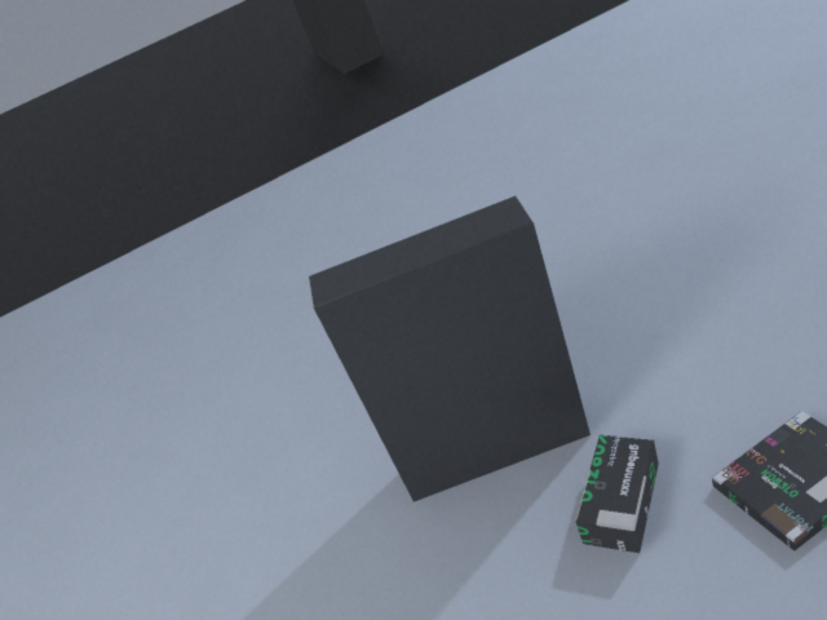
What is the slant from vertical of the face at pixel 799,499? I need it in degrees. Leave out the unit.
90
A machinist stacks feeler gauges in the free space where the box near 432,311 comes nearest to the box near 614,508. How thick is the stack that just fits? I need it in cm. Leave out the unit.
1.9
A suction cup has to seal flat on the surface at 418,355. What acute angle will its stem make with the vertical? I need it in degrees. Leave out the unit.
90
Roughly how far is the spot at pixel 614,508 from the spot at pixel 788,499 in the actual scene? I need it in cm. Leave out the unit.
7.9
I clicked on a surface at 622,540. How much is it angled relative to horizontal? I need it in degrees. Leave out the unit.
90
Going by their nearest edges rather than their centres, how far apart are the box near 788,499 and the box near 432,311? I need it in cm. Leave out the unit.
7.2
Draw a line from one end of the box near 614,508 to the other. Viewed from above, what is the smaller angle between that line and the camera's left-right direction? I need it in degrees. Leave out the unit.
67
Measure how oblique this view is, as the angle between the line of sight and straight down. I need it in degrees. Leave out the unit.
54
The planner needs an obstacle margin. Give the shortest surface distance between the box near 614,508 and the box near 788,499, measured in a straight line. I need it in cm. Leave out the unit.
2.8
